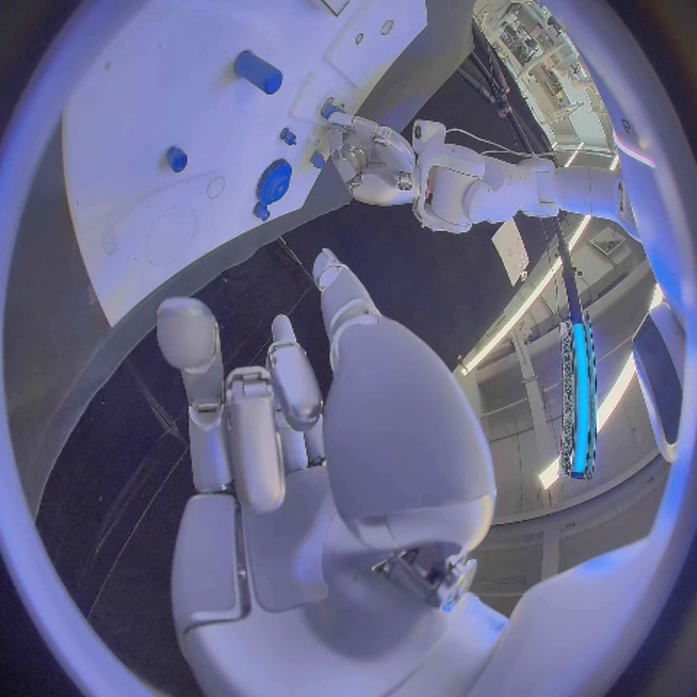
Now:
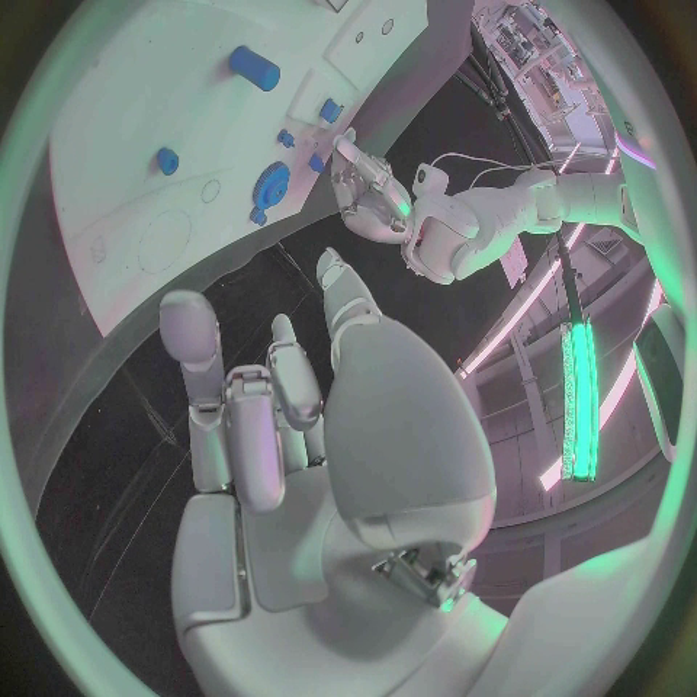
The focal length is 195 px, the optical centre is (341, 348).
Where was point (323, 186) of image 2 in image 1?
[324, 183]
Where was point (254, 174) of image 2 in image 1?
[258, 172]
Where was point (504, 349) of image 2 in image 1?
[505, 347]
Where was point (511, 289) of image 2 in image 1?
[513, 286]
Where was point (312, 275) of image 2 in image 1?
[312, 273]
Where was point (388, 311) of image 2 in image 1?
[386, 311]
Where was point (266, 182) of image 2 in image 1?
[269, 178]
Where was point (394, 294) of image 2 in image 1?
[395, 289]
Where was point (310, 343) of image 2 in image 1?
[310, 340]
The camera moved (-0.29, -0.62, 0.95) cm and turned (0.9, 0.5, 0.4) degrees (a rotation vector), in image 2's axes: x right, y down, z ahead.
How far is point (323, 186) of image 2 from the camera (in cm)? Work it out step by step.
Same point in image 1: (324, 183)
Lens distortion: too large to triangulate
Depth ~ 39.4 cm
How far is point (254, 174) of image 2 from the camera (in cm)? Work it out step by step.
Same point in image 1: (258, 172)
Lens distortion: too large to triangulate
Depth ~ 19.1 cm
